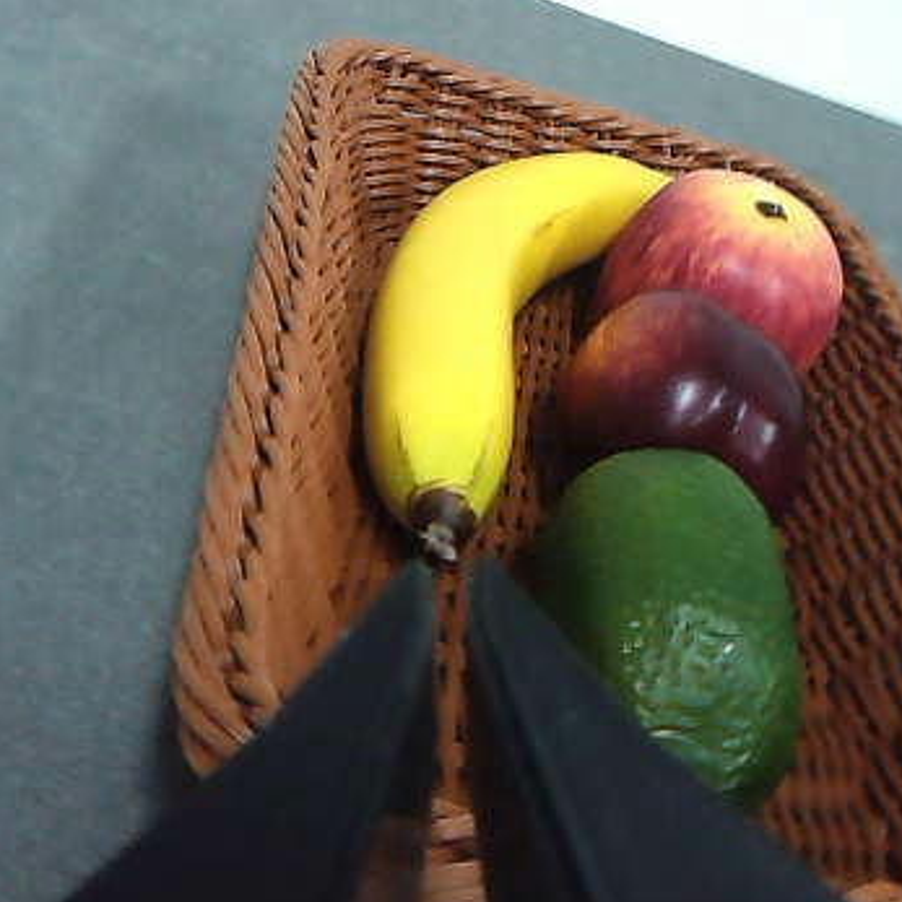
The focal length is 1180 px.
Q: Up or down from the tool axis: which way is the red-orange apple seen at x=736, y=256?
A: down
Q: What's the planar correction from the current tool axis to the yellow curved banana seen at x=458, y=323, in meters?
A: right 0.001 meters / down 0.034 meters
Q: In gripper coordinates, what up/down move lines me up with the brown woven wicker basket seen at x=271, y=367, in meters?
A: down 0.023 meters
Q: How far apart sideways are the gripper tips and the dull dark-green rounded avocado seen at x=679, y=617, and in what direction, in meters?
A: right 0.042 meters
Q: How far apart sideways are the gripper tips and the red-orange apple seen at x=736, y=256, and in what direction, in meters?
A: right 0.079 meters
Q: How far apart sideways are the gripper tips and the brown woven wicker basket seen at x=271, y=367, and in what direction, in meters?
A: left 0.037 meters
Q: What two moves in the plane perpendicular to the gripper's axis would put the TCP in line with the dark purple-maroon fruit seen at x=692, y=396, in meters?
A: right 0.058 meters / down 0.048 meters
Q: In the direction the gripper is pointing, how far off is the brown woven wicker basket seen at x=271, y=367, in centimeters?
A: 11.3 centimeters
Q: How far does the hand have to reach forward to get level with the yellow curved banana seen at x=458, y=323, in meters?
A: 0.167 meters
